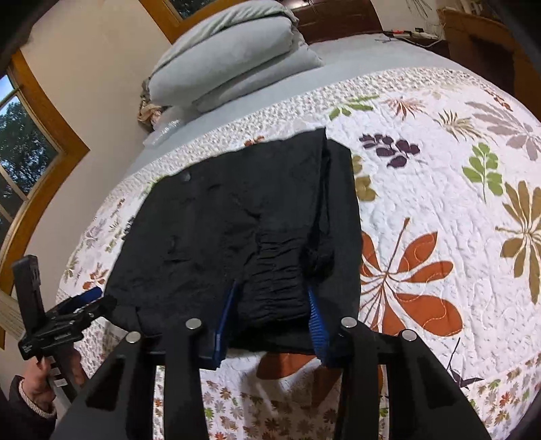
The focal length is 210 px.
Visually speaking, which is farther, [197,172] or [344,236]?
[197,172]

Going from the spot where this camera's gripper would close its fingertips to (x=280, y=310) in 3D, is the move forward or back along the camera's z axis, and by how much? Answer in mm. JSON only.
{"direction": "back", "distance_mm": 22}

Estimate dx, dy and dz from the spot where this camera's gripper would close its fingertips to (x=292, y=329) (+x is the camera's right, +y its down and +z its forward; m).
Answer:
(0.013, 0.026, -0.008)

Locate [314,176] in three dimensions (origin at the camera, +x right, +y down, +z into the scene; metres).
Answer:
(0.032, -0.039, 0.145)

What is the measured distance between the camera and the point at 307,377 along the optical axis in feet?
0.419

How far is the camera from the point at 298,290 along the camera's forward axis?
0.107 m

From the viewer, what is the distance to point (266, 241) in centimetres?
13.2

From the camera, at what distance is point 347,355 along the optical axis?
62mm

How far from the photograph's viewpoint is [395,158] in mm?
204

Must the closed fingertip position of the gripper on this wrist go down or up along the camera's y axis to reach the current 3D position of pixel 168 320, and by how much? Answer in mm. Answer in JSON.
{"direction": "down", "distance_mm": 34}

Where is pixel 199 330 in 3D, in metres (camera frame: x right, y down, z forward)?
(-0.028, 0.039, 0.072)

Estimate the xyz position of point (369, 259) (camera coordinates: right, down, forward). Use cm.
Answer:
(8.4, 2.4, 16.1)

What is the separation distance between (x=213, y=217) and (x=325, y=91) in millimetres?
461

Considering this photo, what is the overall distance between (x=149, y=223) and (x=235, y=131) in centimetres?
40.0

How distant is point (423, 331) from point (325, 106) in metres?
0.436

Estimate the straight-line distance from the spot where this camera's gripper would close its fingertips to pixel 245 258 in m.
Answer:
0.027

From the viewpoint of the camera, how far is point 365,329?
0.233 feet

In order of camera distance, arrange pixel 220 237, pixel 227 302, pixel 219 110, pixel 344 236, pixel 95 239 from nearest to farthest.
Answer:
pixel 227 302
pixel 344 236
pixel 220 237
pixel 95 239
pixel 219 110

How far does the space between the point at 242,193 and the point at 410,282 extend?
15.4 cm

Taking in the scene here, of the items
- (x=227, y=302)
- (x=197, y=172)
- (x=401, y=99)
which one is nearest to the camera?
(x=227, y=302)

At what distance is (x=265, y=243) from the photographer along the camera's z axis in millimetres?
132

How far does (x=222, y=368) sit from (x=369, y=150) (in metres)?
0.299

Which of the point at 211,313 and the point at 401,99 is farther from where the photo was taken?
the point at 401,99

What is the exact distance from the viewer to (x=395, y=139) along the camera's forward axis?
22.1 centimetres

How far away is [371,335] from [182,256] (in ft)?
0.543

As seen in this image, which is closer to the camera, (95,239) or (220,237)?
(220,237)

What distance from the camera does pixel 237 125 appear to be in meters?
0.555
